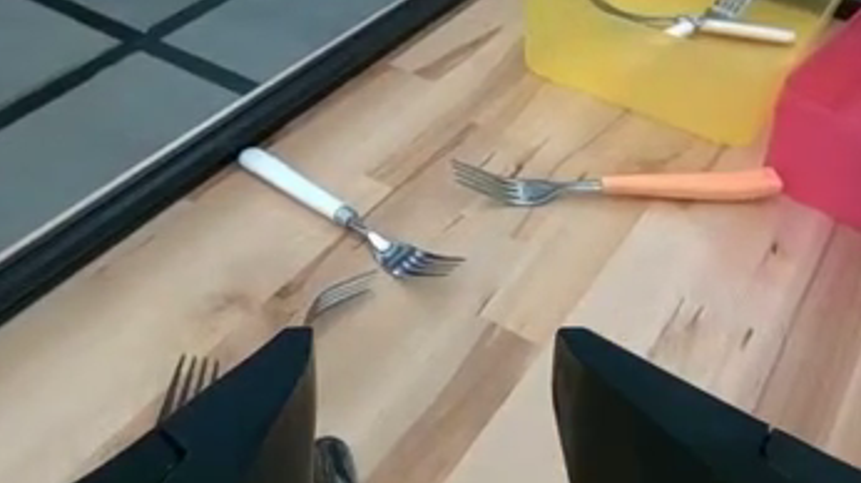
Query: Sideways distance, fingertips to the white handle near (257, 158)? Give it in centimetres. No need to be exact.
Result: Left: 8 cm.
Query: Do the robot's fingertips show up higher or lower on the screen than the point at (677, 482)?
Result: Higher.
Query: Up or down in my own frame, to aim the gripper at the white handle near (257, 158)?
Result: Down.
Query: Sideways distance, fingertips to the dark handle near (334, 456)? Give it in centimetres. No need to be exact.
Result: Left: 2 cm.
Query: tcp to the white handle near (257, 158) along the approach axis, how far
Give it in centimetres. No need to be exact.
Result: 39 cm.
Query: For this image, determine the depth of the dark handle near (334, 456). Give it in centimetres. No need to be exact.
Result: 35 cm.
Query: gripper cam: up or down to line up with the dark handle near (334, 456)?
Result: Down.
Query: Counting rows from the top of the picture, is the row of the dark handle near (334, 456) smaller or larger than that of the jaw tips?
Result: Larger.
